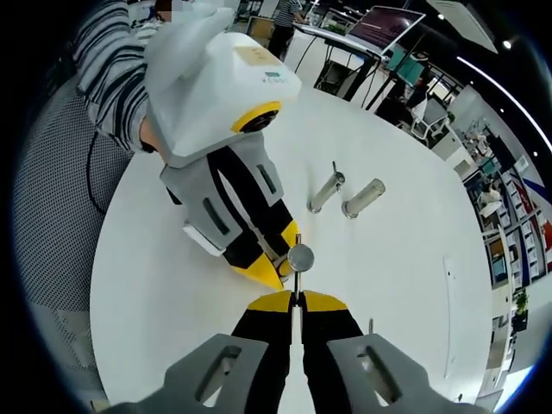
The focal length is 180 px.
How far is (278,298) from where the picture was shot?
3.88 inches

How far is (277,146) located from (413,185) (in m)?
0.32

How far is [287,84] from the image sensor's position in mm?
68

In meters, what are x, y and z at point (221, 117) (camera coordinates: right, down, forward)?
(-0.027, -0.038, 0.063)

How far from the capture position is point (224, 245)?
0.362ft

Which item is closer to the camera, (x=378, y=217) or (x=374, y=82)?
(x=378, y=217)

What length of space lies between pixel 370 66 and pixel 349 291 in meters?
0.76

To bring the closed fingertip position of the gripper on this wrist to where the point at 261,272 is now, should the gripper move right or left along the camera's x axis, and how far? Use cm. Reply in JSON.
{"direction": "left", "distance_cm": 2.2}

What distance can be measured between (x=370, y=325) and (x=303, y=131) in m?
0.31

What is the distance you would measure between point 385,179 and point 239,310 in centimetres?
31.9

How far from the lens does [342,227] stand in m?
0.22

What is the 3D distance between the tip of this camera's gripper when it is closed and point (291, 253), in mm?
34

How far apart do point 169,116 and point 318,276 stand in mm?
187

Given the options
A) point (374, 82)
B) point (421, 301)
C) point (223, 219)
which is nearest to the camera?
point (223, 219)

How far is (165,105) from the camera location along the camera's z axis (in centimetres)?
5.9

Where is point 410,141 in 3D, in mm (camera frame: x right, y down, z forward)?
(412, -235, 479)

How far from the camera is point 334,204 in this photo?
235 millimetres

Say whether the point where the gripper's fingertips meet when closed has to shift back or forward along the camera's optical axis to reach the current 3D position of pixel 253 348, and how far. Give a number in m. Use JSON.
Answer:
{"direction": "back", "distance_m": 0.075}

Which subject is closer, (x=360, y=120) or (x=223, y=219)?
(x=223, y=219)

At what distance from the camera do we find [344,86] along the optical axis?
183.3 cm

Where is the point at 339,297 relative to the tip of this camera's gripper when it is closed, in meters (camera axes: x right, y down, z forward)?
(0.053, 0.033, 0.054)

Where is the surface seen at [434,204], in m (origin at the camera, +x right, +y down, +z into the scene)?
(0.367, -0.016, 0.347)

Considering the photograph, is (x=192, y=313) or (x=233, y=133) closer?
(x=233, y=133)

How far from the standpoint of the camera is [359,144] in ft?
1.09

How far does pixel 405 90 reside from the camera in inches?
59.78

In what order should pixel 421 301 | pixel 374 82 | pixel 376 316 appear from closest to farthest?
pixel 376 316 → pixel 421 301 → pixel 374 82
